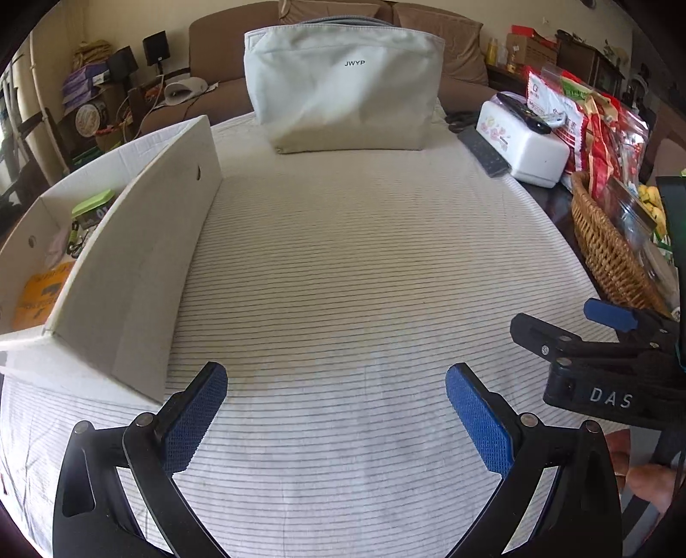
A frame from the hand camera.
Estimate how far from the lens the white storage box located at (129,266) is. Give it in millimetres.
The camera is 133mm from the white storage box located at (129,266).
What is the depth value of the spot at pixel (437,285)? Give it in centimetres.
Depth: 21.3cm.
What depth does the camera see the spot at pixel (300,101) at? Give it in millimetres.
318mm.
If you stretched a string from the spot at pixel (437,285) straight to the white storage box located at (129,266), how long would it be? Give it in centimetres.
I'd say 23.6cm.
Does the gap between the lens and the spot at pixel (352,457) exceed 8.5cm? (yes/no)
yes
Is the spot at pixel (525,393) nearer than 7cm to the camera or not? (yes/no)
no
